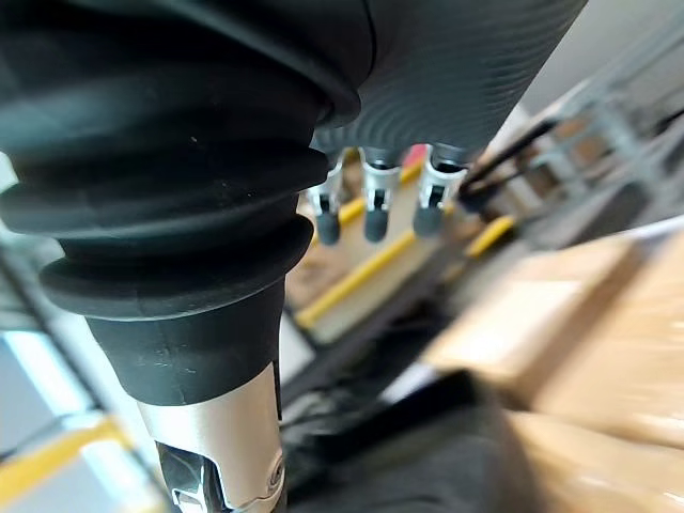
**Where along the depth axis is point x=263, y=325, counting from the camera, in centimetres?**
That's 7.2 cm.

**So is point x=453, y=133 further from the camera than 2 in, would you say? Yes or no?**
Yes.

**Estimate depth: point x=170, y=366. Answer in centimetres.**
6.8 cm, roughly.

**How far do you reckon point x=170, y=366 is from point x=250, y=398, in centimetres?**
2.2 cm

